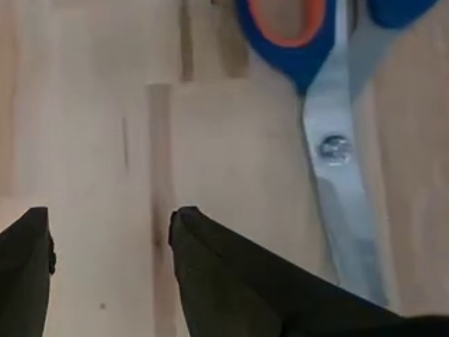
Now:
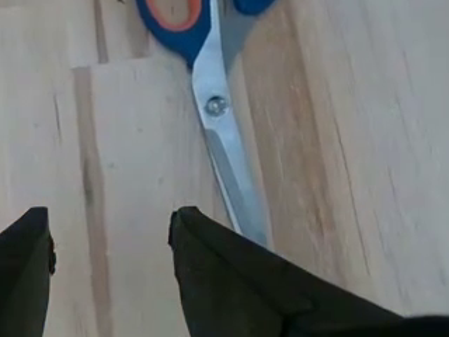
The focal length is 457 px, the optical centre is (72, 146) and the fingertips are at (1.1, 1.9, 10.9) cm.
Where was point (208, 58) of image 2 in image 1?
[327, 84]
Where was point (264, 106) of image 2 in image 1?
[402, 152]
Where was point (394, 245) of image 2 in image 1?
out of view
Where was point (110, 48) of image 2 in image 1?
[197, 63]
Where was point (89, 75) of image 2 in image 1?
[167, 95]
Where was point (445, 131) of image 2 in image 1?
out of view
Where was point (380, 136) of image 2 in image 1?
out of view
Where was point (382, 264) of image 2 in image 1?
out of view
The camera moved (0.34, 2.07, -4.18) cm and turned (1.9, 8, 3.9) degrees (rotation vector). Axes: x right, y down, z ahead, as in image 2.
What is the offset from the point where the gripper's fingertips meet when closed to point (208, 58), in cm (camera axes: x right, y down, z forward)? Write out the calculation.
Match in image 1: (327, 84)
Lens distortion: small
With the camera's turn undone = (327, 84) rotated by (-1.9, -8, -3.9) degrees = (244, 89)
Shift in x = 244 − 208 = 36 px
Pixels from centre = 244 − 72 = 172 px
Depth = (focal length × move right − pixels from centre × move ahead) ÷ shift = (457 × 0.34 − 172 × (-4.18)) ÷ 36 = (155.38 − (-718.96)) ÷ 36 = 874.34 ÷ 36 = 24.3 cm
Right of the camera = (x − centre x) × depth ÷ focal length = (208 − 72) × 24.3 ÷ 457 = 7.2 cm
Down from the camera = (y − centre y) × depth ÷ focal length = (58 − 146) × 24.3 ÷ 457 = -4.7 cm
From the fingertips = (right, down, depth) − fingertips = (7.2, -4.7, 24.3) − (1.1, 1.9, 10.9) = (6.1, -6.6, 13.4) cm
Between the fingers? no
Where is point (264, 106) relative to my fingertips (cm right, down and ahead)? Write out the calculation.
Match in image 1: (402, 152)
Lens distortion: small
With the camera's turn undone = (402, 152) rotated by (-1.9, -8, -3.9) degrees = (314, 147)
Shift in x = 314 − 264 = 50 px
Pixels from centre = 314 − 72 = 242 px
Depth = (focal length × move right − pixels from centre × move ahead) ÷ shift = (457 × 0.34 − 242 × (-4.18)) ÷ 50 = (155.38 − (-1011.56)) ÷ 50 = 1166.94 ÷ 50 = 23.3 cm
Right of the camera = (x − centre x) × depth ÷ focal length = (264 − 72) × 23.3 ÷ 457 = 9.8 cm
Down from the camera = (y − centre y) × depth ÷ focal length = (106 − 146) × 23.3 ÷ 457 = -2.0 cm
From the fingertips = (right, down, depth) − fingertips = (9.8, -2.0, 23.3) − (1.1, 1.9, 10.9) = (8.7, -3.9, 12.4) cm
Between the fingers? no
